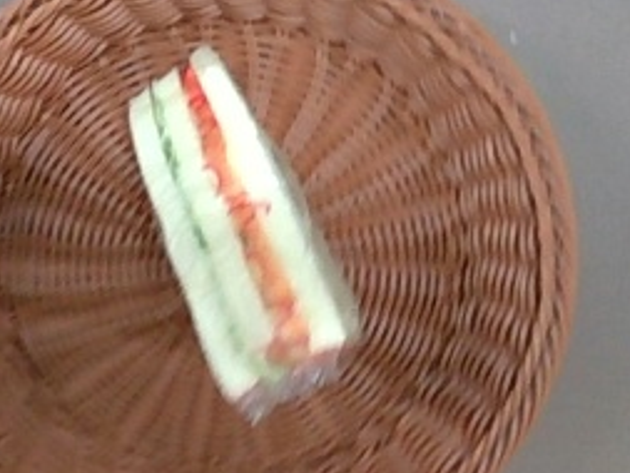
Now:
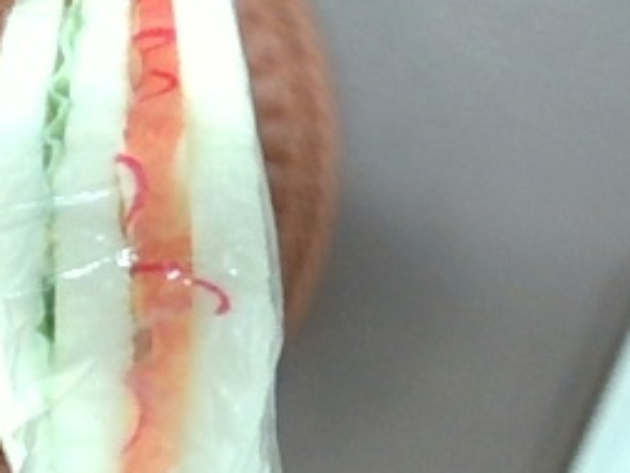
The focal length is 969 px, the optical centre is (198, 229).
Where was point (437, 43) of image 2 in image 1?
[629, 136]
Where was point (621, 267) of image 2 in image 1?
out of view
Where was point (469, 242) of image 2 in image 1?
out of view
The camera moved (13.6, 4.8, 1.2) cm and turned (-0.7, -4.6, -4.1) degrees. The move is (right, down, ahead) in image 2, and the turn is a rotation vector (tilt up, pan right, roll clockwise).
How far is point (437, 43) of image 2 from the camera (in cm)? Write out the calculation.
Match in image 1: (629, 136)
Lens distortion: small
With the camera's turn undone = (629, 136) rotated by (0.7, 4.6, 4.1) degrees = (733, 155)
Disparity in x = 733 - 437 = 296 px
Pixels from centre = 733 - 198 = 535 px
Depth = (focal length × move right - pixels from centre × move ahead) / disparity = (969 × 13.6 - 535 × 1.2) / 296 = (13178.4 - 642) / 296 = 12536.4 / 296 = 42.4 cm
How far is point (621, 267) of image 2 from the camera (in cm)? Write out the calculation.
Match in image 1: out of view, so can't triangulate
Depth by eye ≈ 43.0 cm
